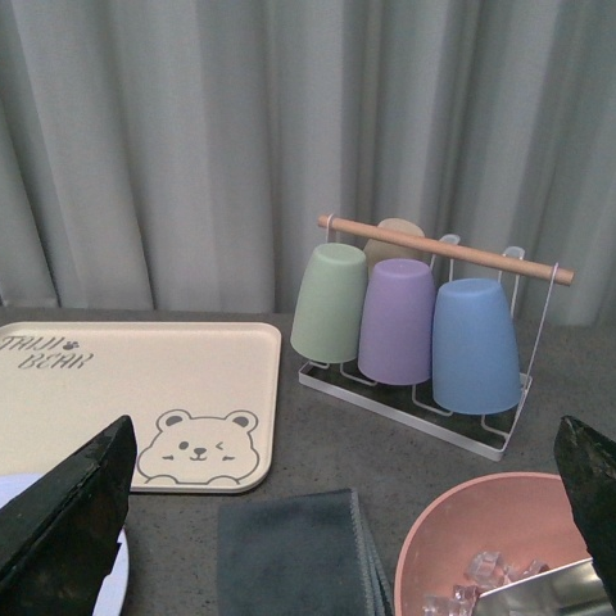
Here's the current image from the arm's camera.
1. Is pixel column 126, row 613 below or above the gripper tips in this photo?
below
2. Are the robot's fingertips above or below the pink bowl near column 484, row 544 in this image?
above
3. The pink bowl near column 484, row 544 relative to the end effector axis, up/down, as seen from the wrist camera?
9.4 in down
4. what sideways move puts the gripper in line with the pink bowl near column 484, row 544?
4.8 in to the right
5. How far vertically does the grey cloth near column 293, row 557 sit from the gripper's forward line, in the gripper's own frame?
10.9 in down
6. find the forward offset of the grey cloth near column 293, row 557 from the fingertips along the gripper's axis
6.4 in
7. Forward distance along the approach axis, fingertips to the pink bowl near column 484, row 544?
5.7 in
